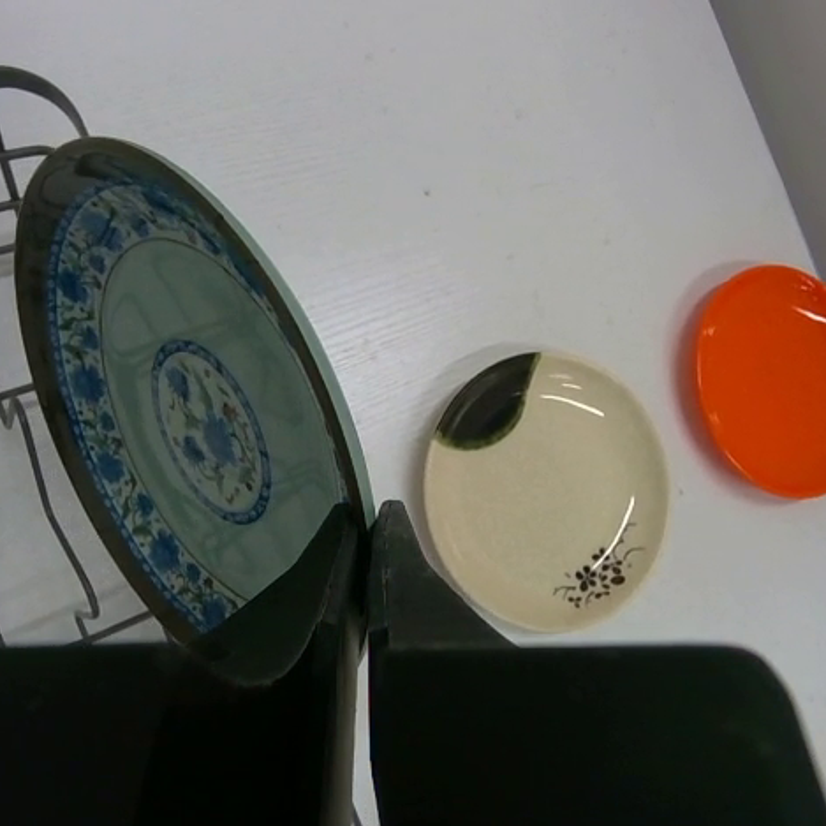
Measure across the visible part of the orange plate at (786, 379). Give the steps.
True span ≈ 15.1 cm
Opposite edges: (780, 265), (780, 497)
Span in pixels = 497 - 265 = 232 px
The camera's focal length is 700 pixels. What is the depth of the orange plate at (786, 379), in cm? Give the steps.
Distance from the camera = focal length · true span / span in pixels = 700 · 15.1 / 232 = 45.6 cm
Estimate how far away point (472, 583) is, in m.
0.367
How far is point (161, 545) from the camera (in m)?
0.203
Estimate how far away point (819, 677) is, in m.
0.442
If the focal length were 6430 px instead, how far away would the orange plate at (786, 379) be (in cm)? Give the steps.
Distance from the camera = focal length · true span / span in pixels = 6430 · 15.1 / 232 = 418.5 cm
